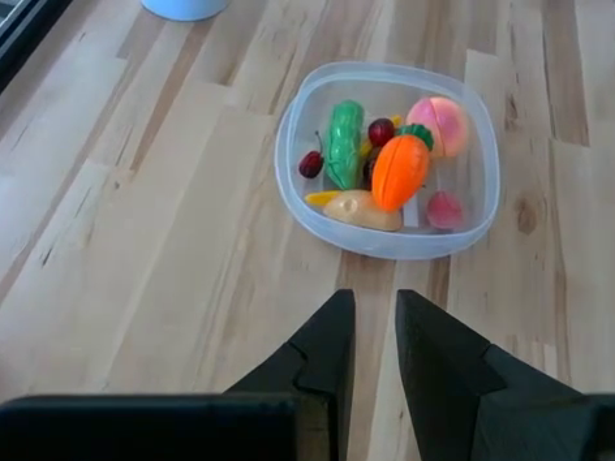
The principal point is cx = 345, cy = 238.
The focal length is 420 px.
**Question:** What are the coordinates, in metres, of the orange carrot in a camera-centered frame with axes x forward, y right, z up?
**Answer:** (0.305, 0.039, 0.048)

**Question:** Where in 3D space is the green pepper, relative to the camera? Use the camera axes x forward, y right, z up and give the answer in metres.
**Answer:** (0.335, 0.000, 0.075)

